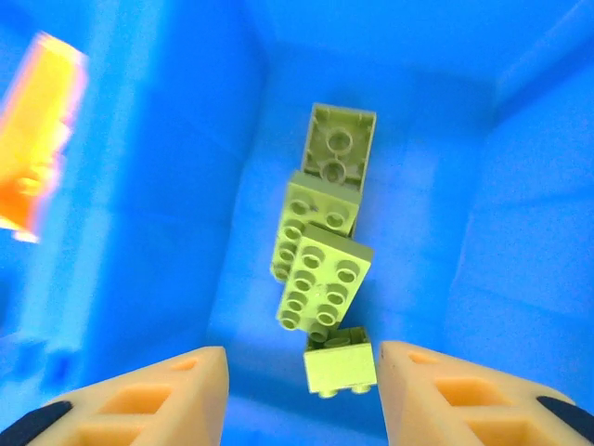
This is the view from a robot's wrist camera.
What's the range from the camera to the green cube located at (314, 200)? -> 15 cm
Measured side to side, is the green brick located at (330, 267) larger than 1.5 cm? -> yes
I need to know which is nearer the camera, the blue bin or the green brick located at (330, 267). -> the blue bin
